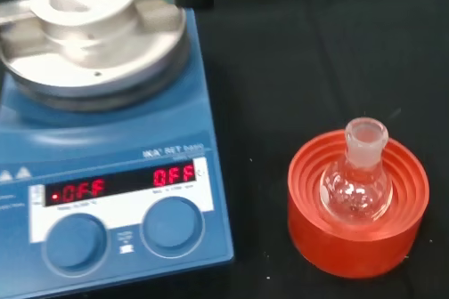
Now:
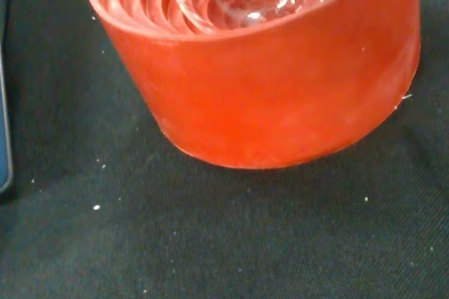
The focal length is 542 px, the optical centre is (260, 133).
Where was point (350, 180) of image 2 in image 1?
[379, 292]
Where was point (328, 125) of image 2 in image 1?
[375, 268]
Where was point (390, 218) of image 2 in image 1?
out of view
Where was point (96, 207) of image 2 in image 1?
[266, 277]
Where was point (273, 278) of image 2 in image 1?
out of view
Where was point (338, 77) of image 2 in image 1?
[385, 255]
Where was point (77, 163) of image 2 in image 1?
[254, 250]
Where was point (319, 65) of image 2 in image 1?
[380, 251]
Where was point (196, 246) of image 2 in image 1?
out of view
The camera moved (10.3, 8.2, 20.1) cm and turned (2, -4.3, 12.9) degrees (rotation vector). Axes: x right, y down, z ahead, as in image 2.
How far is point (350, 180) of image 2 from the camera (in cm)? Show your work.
Same point in image 1: (379, 292)
Lens distortion: small
Without the rotation = (379, 292) rotated by (-2, 4.3, -12.9) degrees = (460, 280)
Disparity in x = 460 - 350 = 110 px
Pixels from centre = 460 - 260 = 200 px
Depth = (focal length · move right - pixels from centre · move ahead) / disparity = (542 · 10.3 - 200 · 20.1) / 110 = (5582.6 - 4020) / 110 = 1562.6 / 110 = 14.2 cm
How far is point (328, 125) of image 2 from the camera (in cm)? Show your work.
Same point in image 1: (375, 268)
Lens distortion: small
Without the rotation = (375, 268) rotated by (-2, 4.3, -12.9) degrees = (450, 256)
Disparity in y = 256 - 125 = 131 px
Pixels from centre = 256 - 133 = 123 px
Depth = (focal length · move down - pixels from centre · move ahead) / disparity = (542 · 8.2 - 123 · 20.1) / 131 = (4444.4 - 2472.3) / 131 = 1972.1 / 131 = 15.1 cm
